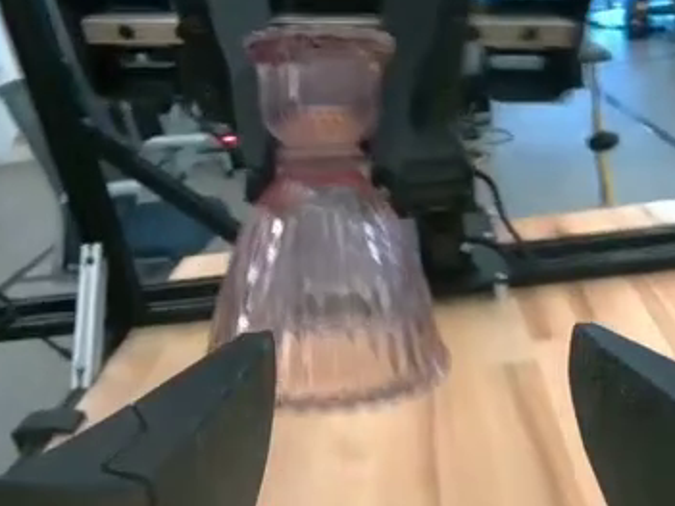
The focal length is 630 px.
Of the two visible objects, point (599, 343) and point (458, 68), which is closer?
point (599, 343)

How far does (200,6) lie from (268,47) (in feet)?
0.14

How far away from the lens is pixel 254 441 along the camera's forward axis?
8.9cm

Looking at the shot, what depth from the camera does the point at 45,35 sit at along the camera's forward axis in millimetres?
591

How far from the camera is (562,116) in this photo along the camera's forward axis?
4.24 m

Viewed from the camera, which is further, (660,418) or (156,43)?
(156,43)

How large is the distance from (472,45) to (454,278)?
44.9 centimetres

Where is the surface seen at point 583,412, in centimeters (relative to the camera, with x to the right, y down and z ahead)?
(4.0, 2.6, 9.9)

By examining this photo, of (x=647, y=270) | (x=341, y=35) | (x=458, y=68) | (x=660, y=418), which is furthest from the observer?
(x=647, y=270)

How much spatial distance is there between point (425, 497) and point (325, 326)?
305 millimetres

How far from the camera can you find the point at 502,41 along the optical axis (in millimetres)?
218

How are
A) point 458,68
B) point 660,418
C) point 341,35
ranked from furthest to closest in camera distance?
point 458,68 > point 341,35 > point 660,418

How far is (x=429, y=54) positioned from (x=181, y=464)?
0.16 m

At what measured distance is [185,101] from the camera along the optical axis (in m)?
0.23

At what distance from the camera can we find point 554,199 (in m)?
2.94

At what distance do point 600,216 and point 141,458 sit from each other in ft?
2.60

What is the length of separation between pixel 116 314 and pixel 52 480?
2.239 feet

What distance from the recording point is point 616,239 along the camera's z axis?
0.68m

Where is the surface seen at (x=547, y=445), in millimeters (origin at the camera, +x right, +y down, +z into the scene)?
(153, 140, 446)

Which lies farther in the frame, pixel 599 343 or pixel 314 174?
pixel 314 174

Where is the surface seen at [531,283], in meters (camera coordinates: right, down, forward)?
(0.206, 0.032, 0.652)

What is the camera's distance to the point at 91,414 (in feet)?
1.90

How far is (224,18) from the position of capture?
18.8 centimetres
